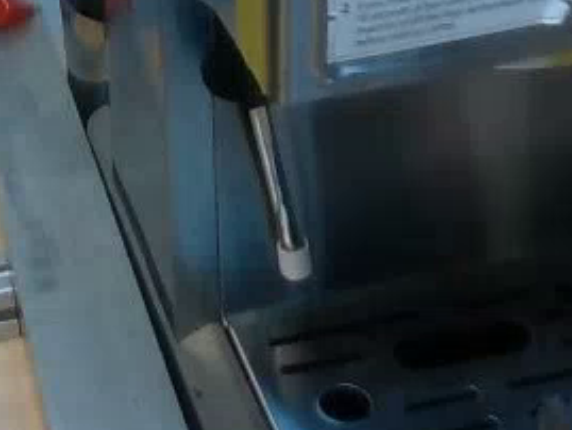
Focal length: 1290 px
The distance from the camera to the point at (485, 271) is 55 cm.
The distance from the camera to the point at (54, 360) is 51 cm.
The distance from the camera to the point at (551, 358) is 51 cm.
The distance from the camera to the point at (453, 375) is 50 cm.
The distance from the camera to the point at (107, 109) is 66 cm.
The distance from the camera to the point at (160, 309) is 54 cm.
